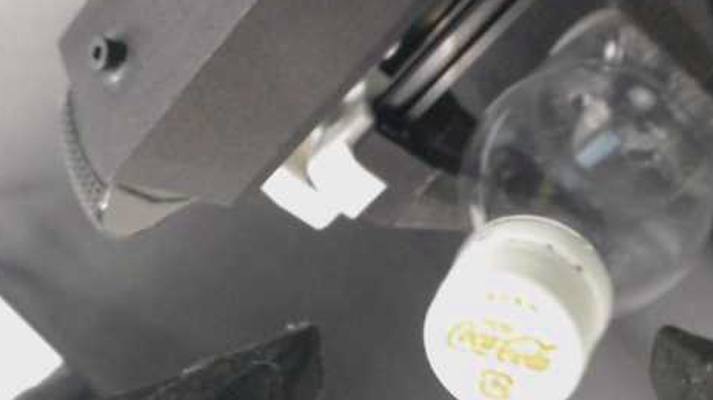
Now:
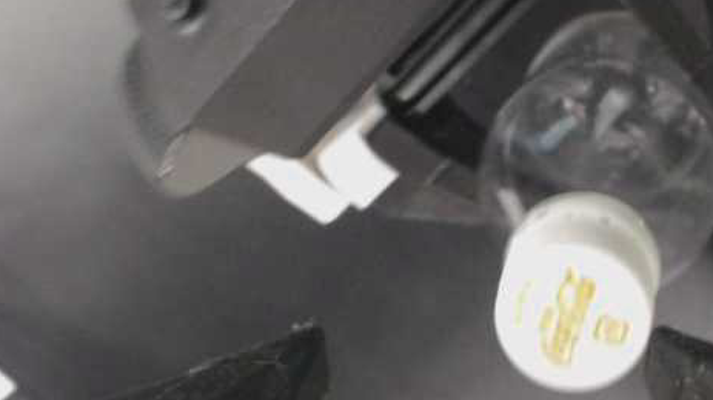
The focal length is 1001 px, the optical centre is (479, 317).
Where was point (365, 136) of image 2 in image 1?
[352, 146]
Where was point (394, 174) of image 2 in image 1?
[383, 186]
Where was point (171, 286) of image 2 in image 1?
[202, 278]
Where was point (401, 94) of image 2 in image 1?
[393, 99]
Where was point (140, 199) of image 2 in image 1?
hidden
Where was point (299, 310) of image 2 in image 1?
[323, 306]
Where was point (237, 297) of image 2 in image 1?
[264, 291]
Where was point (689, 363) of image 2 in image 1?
on the gripper
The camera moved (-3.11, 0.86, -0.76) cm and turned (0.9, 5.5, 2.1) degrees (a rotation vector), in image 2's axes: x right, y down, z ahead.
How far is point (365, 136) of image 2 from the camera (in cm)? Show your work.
Match in image 1: (352, 146)
Lens distortion: small
Corrected for the turn = (352, 146) rotated by (-0.9, -5.5, -2.1) degrees = (247, 166)
Parallax in x = 247 - 365 = -118 px
Pixels from centre = 247 - 479 = -232 px
Depth = (focal length * move right - pixels from centre * move ahead) / parallax = (1001 * (-3.11) - (-232) * (-0.76)) / (-118) = (-3113.11 - 176.32) / (-118) = -3289.43 / (-118) = 27.9 cm
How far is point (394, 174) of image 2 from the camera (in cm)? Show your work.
Match in image 1: (383, 186)
Lens distortion: small
Corrected for the turn = (383, 186) rotated by (-0.9, -5.5, -2.1) degrees = (281, 206)
Parallax in x = 281 - 394 = -113 px
Pixels from centre = 281 - 479 = -198 px
Depth = (focal length * move right - pixels from centre * move ahead) / parallax = (1001 * (-3.11) - (-198) * (-0.76)) / (-113) = (-3113.11 - 150.48) / (-113) = -3263.59 / (-113) = 28.9 cm
